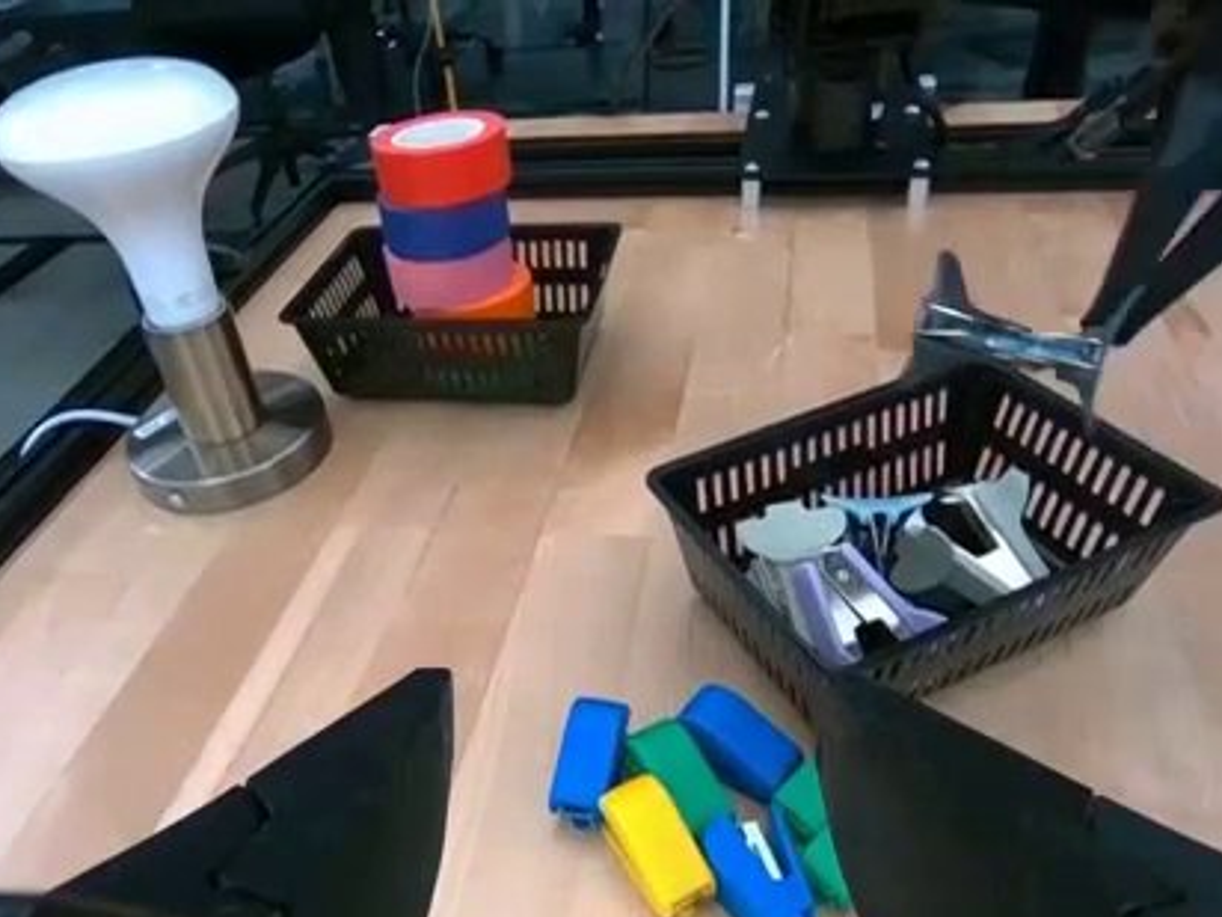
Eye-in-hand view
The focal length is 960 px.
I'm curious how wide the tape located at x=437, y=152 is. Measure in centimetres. The tape located at x=437, y=152 is approximately 6.2 centimetres in width.
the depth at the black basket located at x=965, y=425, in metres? Relative to the camera, the black basket located at x=965, y=425 sits at a depth of 0.393 metres.
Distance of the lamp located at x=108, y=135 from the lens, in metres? From the viewpoint of this photo, the lamp located at x=108, y=135 is 0.354 metres away.
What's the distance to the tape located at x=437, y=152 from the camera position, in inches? The tape located at x=437, y=152 appears at a camera distance of 16.5 inches.
